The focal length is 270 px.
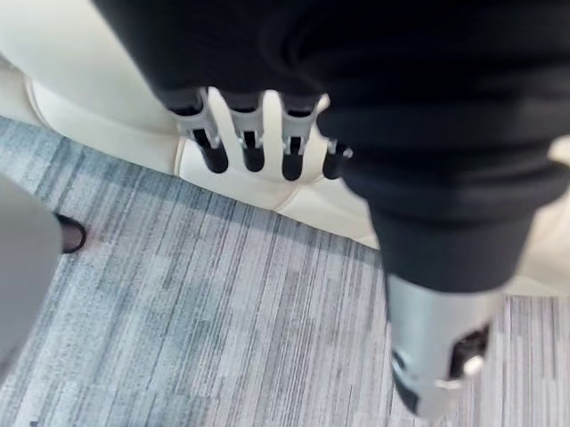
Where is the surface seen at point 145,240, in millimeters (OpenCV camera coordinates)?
(-284, 37, 521)

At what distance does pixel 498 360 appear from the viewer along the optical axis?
2.734 feet

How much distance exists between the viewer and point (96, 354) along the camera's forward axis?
1.519 feet

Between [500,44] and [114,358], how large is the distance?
613 millimetres

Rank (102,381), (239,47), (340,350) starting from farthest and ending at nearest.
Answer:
(340,350) → (102,381) → (239,47)

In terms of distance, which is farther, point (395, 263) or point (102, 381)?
point (102, 381)

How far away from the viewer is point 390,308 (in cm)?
8.9

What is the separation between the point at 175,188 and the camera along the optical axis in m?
0.559

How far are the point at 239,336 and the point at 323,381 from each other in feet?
0.742

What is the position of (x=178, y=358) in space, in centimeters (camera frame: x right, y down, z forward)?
(-21.4, 25.9, 50.6)

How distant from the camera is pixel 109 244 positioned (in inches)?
19.58

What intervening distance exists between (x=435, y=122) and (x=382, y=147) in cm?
1.4

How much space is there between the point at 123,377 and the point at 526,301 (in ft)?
3.958

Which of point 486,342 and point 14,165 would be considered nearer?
point 486,342

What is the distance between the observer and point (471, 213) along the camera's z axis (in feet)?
0.191

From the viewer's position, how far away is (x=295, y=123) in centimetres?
16.8

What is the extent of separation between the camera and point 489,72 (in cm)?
6.6

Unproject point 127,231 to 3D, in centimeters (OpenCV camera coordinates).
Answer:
(-31.3, 1.9, 51.2)

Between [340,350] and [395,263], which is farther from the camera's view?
[340,350]

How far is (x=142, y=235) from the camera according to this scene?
0.520 metres

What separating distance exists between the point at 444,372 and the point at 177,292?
52.5 centimetres

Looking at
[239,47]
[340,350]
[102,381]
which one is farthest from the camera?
[340,350]
